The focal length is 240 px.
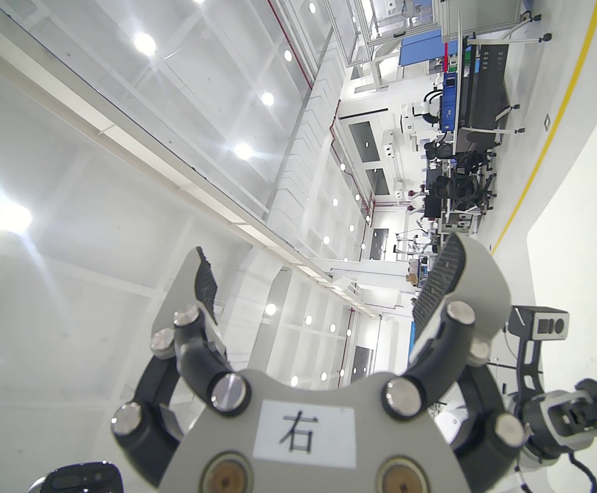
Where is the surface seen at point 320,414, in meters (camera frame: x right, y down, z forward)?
(0.006, 0.047, 0.067)

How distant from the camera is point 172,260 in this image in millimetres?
3775

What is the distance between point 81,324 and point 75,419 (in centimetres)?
123.8

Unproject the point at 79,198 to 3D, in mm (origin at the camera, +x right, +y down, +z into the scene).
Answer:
(-2669, -584, 2714)

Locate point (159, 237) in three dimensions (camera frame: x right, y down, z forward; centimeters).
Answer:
(-214.9, -15.1, 362.4)

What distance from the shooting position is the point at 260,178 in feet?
17.240

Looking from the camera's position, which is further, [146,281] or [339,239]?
[339,239]

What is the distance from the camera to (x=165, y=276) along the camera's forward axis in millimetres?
3696

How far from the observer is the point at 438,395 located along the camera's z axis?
72 millimetres

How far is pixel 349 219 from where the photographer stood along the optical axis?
7776mm

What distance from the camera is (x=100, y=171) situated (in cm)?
288.5

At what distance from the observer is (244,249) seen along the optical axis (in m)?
4.850

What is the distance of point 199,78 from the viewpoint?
3.805 m

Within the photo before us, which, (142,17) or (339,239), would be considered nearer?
(142,17)

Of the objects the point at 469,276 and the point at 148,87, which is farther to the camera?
the point at 148,87

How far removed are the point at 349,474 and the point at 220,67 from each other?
5.484 meters

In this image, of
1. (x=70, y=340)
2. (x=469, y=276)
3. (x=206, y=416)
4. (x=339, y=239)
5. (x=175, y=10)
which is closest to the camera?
(x=206, y=416)

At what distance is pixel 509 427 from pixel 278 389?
7.5cm

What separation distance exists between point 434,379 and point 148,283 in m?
4.179

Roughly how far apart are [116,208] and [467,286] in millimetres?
3972

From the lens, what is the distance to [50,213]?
244.0 centimetres

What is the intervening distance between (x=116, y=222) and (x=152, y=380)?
389.5 cm

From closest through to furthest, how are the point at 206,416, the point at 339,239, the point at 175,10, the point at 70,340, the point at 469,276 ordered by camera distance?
the point at 206,416
the point at 469,276
the point at 70,340
the point at 175,10
the point at 339,239
